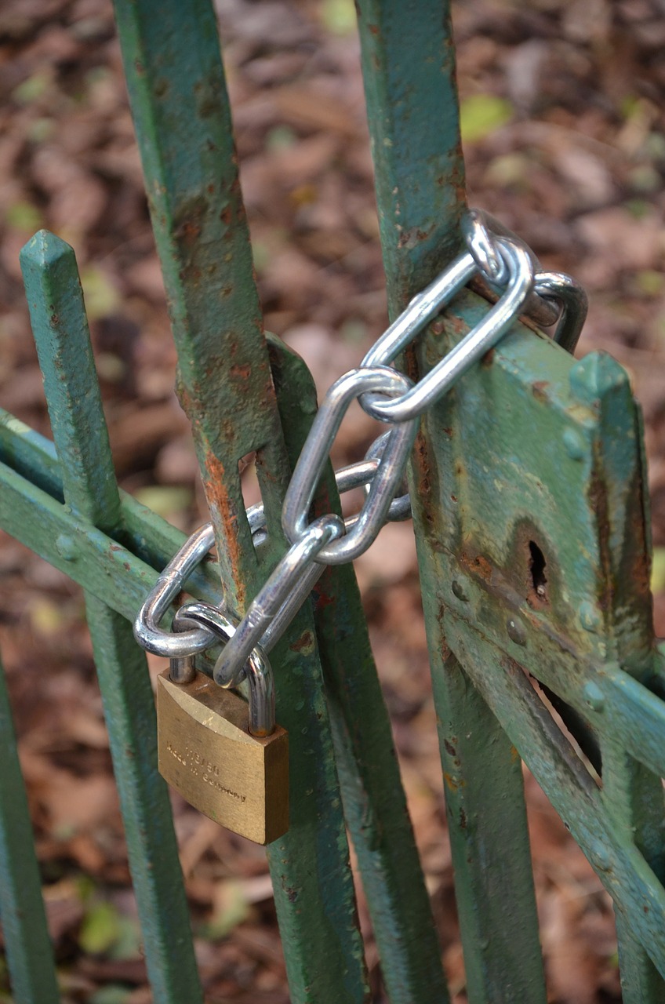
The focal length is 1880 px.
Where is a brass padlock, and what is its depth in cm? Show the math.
Position in the image: (223, 738)
Opposite edges: (183, 608), (257, 842)
Size in pixels = √((257 - 183)² + (842 - 608)²) = 245 px
Actual size ≈ 7.3 cm
Distance = focal length · actual size / size in pixels = 1880 · 7.3 / 245 = 56.0 cm
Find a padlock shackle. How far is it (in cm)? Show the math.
Position in the image: (251, 666)
Opposite edges: (195, 601), (274, 726)
Size in pixels = √((274 - 195)² + (726 - 601)²) = 148 px
Actual size ≈ 4.2 cm
Distance = focal length · actual size / size in pixels = 1880 · 4.2 / 148 = 53.4 cm
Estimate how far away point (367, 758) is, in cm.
61.0
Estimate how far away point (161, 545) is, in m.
0.595
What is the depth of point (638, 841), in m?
0.514
